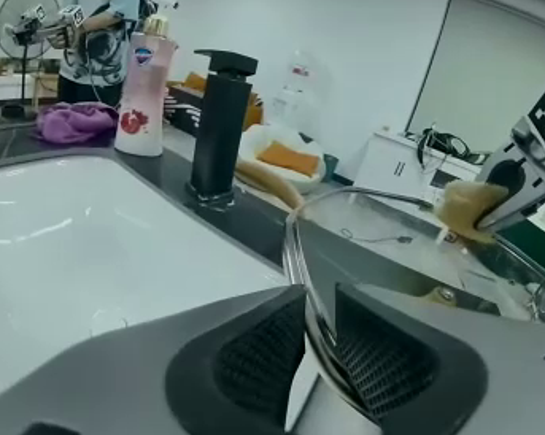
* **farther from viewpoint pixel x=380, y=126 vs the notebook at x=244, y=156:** Not in this picture.
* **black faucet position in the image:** x=224, y=132
